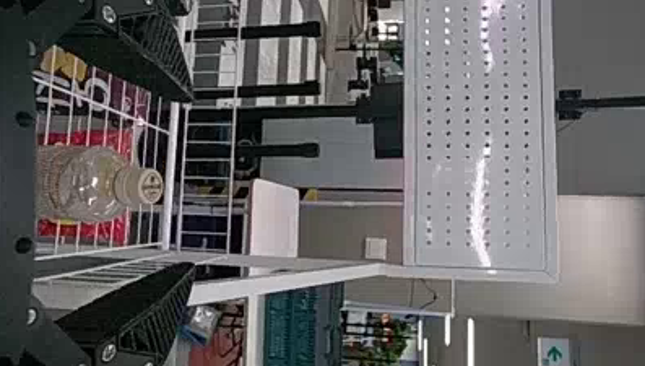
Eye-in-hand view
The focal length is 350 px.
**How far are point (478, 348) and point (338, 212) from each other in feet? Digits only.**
5.9

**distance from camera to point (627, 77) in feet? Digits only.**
8.4

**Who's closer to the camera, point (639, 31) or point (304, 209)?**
point (304, 209)

